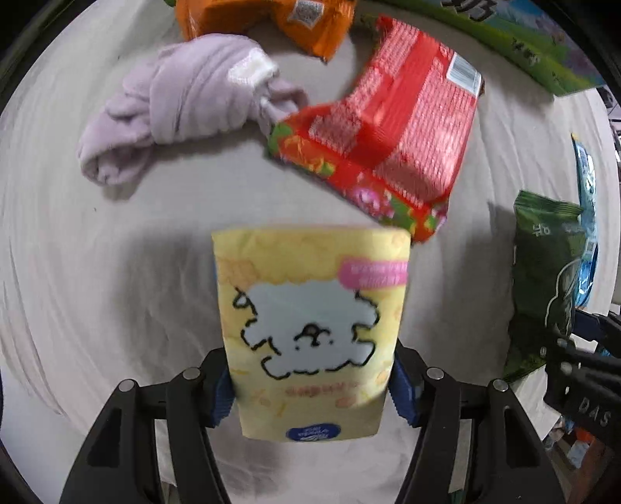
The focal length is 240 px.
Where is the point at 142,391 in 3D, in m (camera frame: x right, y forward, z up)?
(-0.064, 0.062, -0.049)

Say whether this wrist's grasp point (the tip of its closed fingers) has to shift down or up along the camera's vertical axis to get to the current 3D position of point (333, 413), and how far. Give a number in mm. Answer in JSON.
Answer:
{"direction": "down", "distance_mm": 24}

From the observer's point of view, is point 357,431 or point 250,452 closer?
point 357,431

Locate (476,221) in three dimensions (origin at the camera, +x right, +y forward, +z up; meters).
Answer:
(0.101, 0.119, 0.024)

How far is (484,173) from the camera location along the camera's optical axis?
11.8cm

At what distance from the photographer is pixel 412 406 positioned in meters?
0.062

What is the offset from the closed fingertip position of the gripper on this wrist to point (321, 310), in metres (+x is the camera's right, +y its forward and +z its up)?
(0.003, -0.058, 0.019)

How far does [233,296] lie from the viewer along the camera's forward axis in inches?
2.84

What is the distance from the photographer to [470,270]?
0.120m

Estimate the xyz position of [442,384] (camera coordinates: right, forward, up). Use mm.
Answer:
(45, 65, -43)

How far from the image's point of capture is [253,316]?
2.80 inches

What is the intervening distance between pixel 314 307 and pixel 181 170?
101mm

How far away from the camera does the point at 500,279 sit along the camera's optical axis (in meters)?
0.121

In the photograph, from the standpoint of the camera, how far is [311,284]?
0.073 metres

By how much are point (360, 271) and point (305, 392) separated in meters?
0.047

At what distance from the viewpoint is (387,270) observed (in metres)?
0.074

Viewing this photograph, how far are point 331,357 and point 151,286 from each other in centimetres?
10.8

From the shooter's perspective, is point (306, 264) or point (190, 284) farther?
point (190, 284)

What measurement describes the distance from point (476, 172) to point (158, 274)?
0.202 m

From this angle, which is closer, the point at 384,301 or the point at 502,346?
the point at 384,301

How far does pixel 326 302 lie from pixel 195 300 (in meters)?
0.080

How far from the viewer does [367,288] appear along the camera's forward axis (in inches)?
2.92

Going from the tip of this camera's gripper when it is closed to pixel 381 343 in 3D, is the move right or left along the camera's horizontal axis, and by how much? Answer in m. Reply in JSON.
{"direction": "right", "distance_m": 0.024}

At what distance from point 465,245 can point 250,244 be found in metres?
0.120

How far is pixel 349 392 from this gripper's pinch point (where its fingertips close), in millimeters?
57
